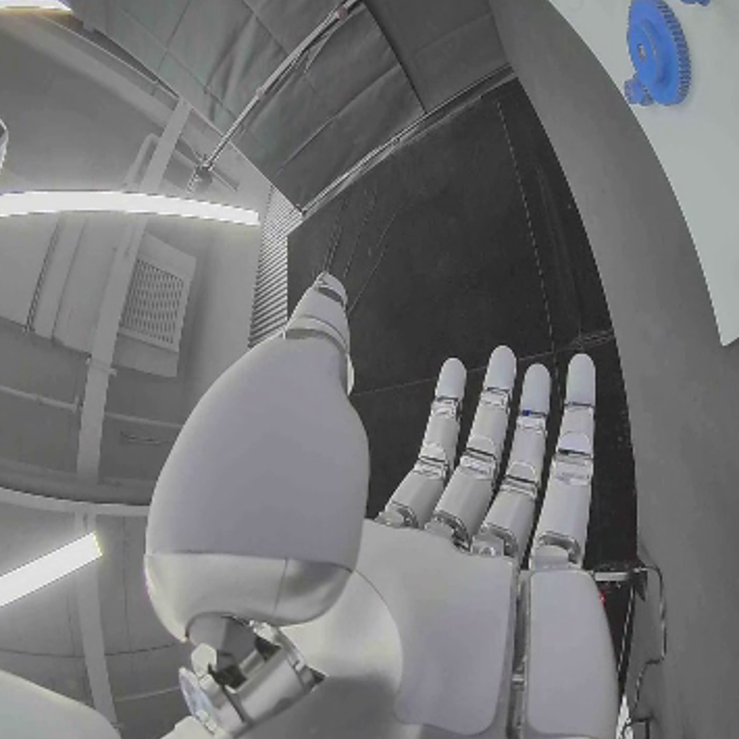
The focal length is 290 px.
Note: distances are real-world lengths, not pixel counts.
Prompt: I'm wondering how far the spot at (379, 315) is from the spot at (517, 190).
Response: 57.2 centimeters.

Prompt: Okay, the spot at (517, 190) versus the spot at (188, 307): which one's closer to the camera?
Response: The spot at (517, 190).

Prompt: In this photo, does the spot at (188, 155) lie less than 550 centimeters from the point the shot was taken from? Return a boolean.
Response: True

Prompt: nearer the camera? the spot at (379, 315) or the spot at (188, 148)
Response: The spot at (379, 315).

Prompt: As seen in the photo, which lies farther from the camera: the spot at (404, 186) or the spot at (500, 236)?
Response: The spot at (404, 186).

